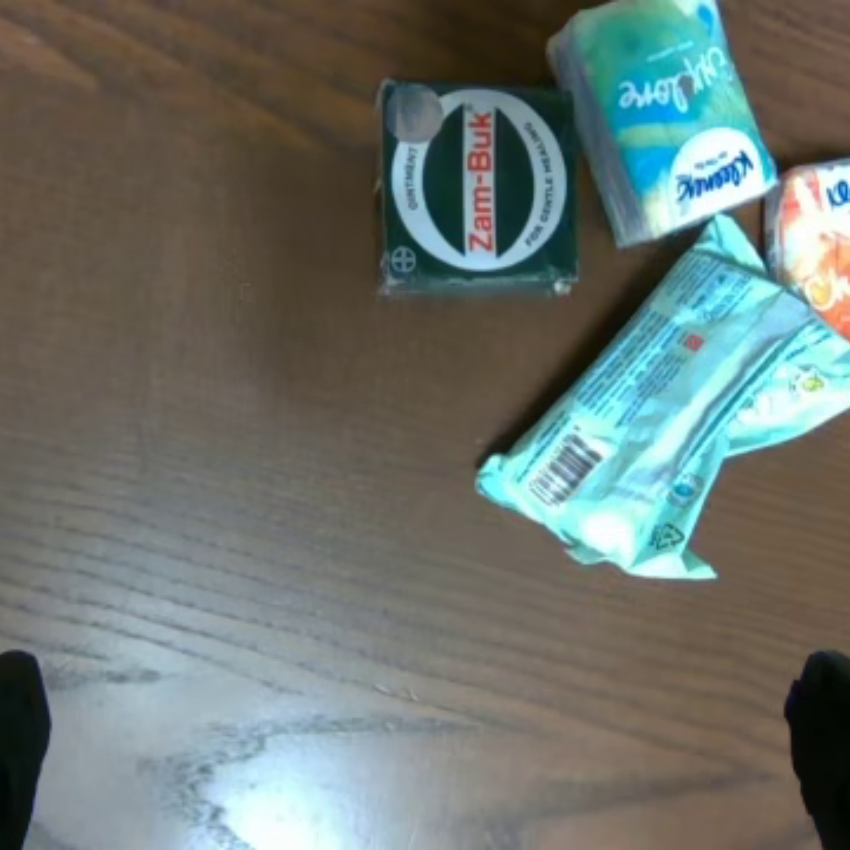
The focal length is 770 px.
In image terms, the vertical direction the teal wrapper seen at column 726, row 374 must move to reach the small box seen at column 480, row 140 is up.
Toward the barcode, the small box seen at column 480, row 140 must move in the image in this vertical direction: down.
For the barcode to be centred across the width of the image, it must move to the left.
